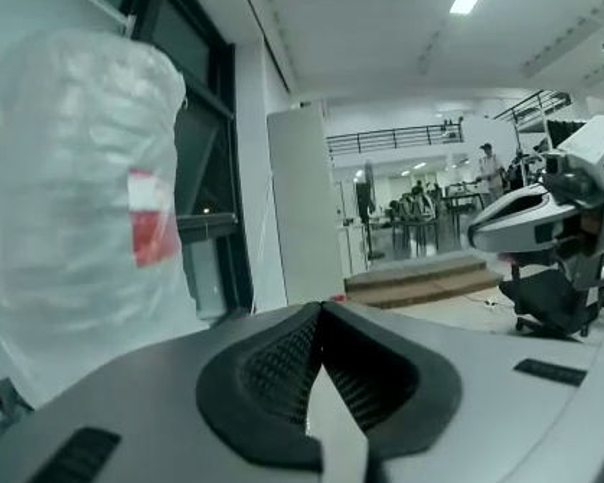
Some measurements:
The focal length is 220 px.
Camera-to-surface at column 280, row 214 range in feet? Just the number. 4.9
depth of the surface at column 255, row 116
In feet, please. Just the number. 4.6
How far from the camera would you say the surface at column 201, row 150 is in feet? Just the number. 4.4
